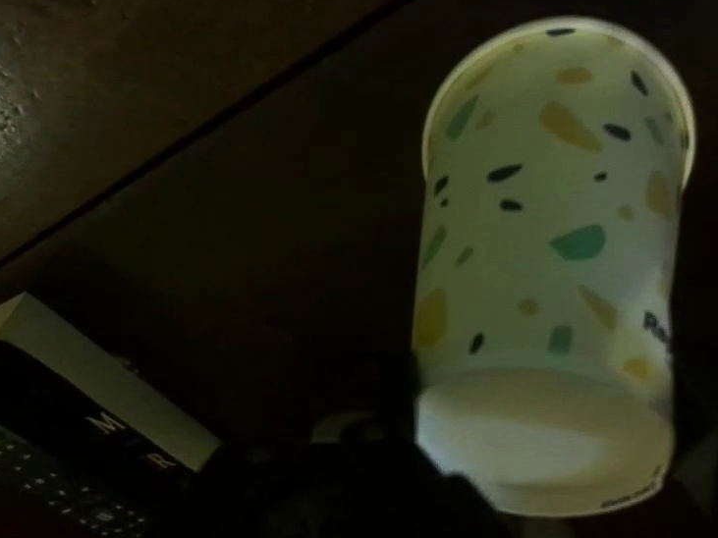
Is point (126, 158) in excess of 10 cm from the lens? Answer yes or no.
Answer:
Yes
